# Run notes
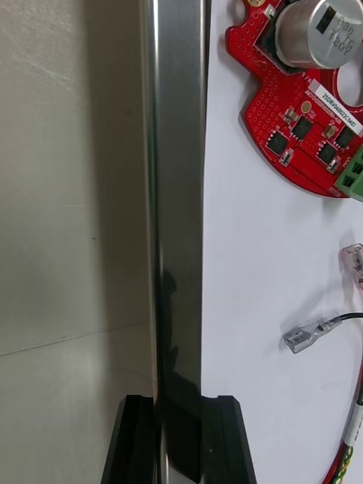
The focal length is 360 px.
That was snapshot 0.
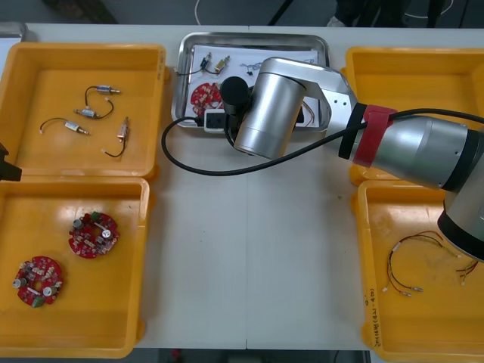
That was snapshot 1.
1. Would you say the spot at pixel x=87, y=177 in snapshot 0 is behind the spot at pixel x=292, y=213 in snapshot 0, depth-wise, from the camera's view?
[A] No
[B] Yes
[A]
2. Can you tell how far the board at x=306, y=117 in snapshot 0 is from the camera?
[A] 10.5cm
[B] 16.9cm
[A]
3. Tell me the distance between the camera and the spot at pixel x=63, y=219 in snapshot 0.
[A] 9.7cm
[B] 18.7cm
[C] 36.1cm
[A]
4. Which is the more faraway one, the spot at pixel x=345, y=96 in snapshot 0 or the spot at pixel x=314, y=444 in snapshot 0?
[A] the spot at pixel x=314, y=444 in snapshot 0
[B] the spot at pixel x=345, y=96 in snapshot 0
[A]
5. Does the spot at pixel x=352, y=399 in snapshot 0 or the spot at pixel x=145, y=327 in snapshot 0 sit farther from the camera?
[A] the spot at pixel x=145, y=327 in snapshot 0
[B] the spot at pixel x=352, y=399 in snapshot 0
[B]
